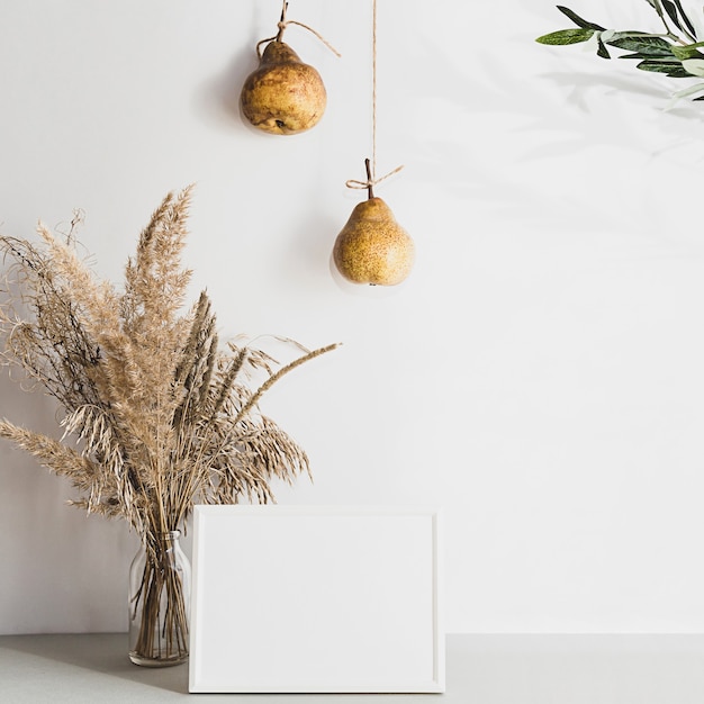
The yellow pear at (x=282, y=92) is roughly 7.9 cm across.
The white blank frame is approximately 20.9 cm in width.
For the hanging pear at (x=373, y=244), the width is 7.3 cm.
